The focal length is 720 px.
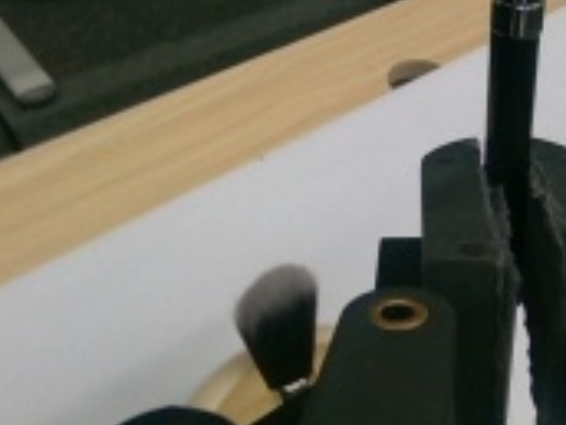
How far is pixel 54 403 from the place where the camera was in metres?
0.336

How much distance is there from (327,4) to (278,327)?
5.235 ft

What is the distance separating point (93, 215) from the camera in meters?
0.428

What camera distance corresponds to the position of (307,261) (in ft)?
1.254

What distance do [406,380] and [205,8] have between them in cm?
170.9

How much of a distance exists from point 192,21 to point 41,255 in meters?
1.329

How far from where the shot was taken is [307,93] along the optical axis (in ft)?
1.632

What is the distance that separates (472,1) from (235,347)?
375mm

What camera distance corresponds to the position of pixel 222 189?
41.4 centimetres

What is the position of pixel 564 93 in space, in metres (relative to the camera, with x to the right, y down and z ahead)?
(0.197, -0.083, 0.472)

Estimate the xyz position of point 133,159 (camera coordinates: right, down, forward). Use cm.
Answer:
(-8.6, -3.3, 45.7)

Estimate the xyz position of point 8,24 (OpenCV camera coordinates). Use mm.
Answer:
(-566, -401, 1635)

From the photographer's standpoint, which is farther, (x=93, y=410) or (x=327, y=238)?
(x=327, y=238)

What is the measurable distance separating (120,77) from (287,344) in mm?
1393

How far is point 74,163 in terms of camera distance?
0.454 metres

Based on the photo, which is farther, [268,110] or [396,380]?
[268,110]

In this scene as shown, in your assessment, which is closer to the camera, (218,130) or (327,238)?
(327,238)

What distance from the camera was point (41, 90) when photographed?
1474 millimetres

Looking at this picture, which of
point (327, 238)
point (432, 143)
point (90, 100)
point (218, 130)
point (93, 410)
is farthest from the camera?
point (90, 100)

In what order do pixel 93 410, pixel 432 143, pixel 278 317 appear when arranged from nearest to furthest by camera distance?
pixel 278 317
pixel 93 410
pixel 432 143

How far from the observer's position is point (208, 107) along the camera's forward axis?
0.488m

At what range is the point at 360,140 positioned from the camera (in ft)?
1.445

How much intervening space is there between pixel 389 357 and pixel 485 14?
1.815 ft
